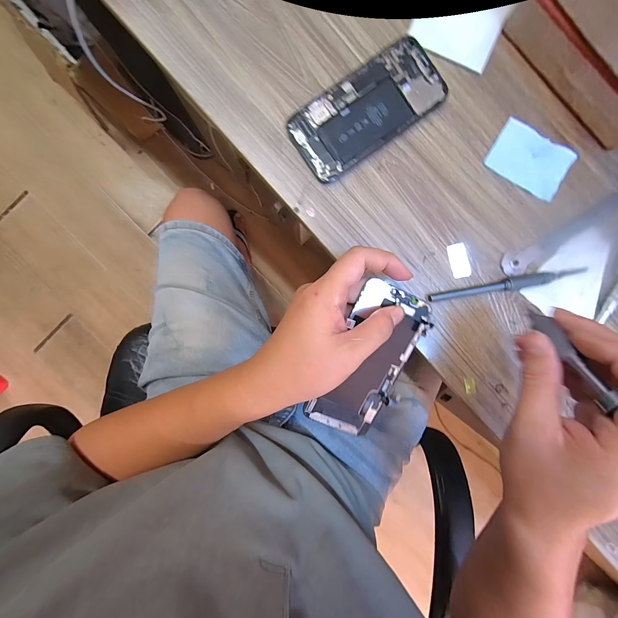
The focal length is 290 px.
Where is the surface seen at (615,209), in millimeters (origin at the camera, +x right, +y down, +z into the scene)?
(301, -98, 285)

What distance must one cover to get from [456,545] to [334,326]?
387mm

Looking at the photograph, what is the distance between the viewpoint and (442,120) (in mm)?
281

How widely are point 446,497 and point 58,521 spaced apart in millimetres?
439

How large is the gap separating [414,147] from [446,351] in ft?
0.662

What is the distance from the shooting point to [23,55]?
950 mm

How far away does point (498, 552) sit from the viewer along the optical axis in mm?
247

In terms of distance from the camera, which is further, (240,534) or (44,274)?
(44,274)

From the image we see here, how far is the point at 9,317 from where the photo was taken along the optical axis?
100.7 cm

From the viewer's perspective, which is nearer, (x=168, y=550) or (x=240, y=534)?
(x=168, y=550)

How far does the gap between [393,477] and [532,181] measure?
0.422m

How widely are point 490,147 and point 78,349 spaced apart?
1.277m

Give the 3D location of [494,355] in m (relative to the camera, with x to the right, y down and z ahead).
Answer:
(0.183, 0.046, 0.288)

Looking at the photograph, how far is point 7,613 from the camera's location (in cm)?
14.0

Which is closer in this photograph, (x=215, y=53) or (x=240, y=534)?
(x=240, y=534)

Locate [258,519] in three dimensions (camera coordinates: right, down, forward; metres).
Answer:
(-0.043, 0.181, 0.252)

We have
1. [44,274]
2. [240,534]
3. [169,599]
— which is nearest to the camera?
[169,599]

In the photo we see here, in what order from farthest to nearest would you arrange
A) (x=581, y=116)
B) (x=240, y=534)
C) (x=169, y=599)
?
1. (x=581, y=116)
2. (x=240, y=534)
3. (x=169, y=599)

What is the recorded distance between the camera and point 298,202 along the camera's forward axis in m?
0.283

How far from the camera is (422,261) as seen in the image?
0.940ft

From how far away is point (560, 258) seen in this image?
0.285 meters

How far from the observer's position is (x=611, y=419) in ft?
0.567

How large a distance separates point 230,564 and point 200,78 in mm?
412
